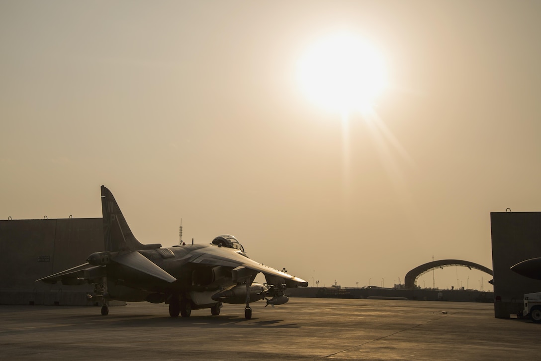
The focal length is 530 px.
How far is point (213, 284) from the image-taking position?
2620 cm

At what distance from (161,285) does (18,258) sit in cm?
2301

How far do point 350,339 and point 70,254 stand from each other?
29.7 metres

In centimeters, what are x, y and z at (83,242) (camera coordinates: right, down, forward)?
(-1399, 465, 3925)

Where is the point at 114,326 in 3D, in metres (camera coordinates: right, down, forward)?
(-5.76, 5.36, 19.33)

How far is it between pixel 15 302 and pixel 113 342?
30.6m

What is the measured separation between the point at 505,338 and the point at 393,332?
353 cm

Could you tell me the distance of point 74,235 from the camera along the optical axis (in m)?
39.7

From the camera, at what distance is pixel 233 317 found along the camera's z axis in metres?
25.7

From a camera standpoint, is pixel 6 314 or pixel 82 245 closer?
pixel 6 314

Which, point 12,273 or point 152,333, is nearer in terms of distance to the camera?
point 152,333

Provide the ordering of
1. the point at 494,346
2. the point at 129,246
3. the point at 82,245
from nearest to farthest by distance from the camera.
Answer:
the point at 494,346 → the point at 129,246 → the point at 82,245

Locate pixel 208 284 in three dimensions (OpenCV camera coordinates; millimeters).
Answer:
(-3061, 5139, 25969)

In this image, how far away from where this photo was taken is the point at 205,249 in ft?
89.4

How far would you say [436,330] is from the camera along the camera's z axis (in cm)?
1933

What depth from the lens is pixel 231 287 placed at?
28.1m

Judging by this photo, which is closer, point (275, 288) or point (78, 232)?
point (275, 288)

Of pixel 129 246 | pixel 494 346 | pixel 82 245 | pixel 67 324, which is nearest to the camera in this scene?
pixel 494 346

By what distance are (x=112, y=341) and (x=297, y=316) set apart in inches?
568

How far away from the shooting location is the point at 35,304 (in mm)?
38969

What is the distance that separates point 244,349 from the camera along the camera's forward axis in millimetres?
12500

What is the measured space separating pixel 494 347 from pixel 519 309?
1754cm

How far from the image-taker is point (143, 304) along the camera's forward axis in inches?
1788
